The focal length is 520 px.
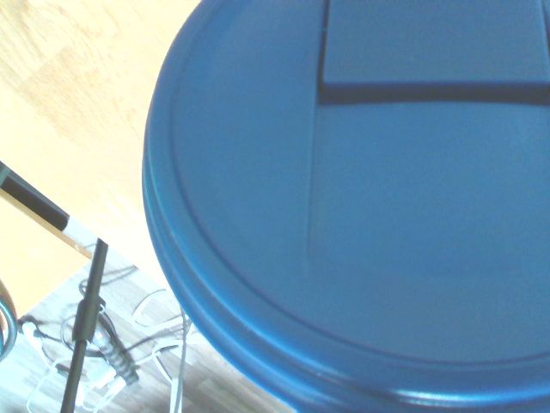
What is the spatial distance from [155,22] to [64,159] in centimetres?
12.7

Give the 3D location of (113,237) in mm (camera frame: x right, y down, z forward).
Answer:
(-137, 30, 442)

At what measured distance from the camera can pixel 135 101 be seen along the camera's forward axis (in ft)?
1.23

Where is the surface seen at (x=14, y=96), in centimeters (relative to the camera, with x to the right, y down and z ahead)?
(-18.0, -7.2, 36.1)

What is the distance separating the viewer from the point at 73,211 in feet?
1.38

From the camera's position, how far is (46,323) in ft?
4.92

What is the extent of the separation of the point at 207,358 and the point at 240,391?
19.9 centimetres

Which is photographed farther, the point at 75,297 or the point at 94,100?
the point at 75,297

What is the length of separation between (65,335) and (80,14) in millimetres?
1379

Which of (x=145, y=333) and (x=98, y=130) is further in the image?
(x=145, y=333)

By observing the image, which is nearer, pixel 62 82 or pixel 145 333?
pixel 62 82

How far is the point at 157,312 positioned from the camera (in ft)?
4.83

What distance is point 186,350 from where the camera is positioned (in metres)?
1.51

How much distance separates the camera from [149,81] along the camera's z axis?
14.51 inches

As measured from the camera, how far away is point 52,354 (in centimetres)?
157.9

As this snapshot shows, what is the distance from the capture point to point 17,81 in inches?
13.98

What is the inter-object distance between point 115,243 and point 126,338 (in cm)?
116.6

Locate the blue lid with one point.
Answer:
(361, 189)
